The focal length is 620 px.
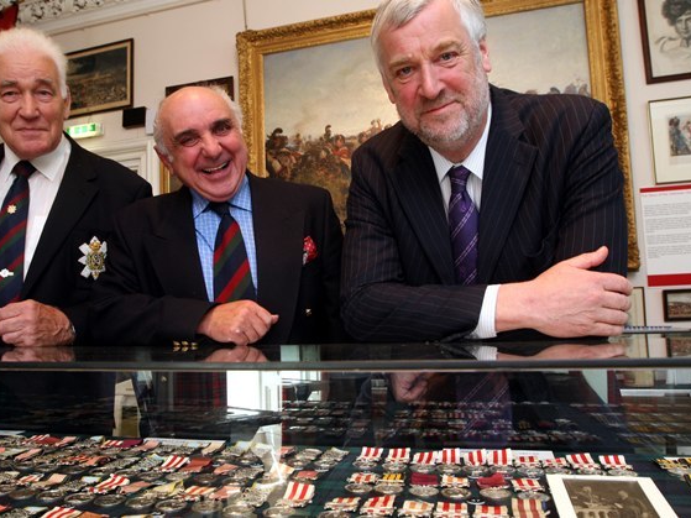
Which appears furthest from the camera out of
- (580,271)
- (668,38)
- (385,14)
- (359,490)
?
(668,38)

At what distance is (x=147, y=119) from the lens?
581cm

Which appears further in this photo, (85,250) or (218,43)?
(218,43)

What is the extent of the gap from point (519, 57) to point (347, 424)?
4.52 metres

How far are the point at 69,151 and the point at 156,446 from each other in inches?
64.6

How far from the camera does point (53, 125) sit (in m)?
2.27

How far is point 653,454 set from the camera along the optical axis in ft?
3.30

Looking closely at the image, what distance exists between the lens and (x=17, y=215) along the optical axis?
2.19 meters

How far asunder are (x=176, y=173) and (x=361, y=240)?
2.67 ft

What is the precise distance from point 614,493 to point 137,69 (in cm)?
604

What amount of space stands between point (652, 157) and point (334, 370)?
4.53m

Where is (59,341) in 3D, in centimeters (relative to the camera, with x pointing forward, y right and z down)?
(183, -87, 25)

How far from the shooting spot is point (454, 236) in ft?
6.10

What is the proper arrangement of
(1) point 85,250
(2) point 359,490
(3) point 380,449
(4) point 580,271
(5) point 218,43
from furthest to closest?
1. (5) point 218,43
2. (1) point 85,250
3. (4) point 580,271
4. (3) point 380,449
5. (2) point 359,490

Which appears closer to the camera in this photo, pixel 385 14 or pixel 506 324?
pixel 506 324

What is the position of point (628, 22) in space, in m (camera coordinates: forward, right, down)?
(4.85, 2.13, -1.79)

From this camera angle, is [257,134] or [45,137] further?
[257,134]

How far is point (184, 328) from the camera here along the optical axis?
5.67 ft

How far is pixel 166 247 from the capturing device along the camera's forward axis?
2.09 m

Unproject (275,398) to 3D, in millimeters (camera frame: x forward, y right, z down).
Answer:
(1049, -121, 238)

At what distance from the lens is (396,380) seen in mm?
931

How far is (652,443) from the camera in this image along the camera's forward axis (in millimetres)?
1028

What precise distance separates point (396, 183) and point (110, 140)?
480 centimetres
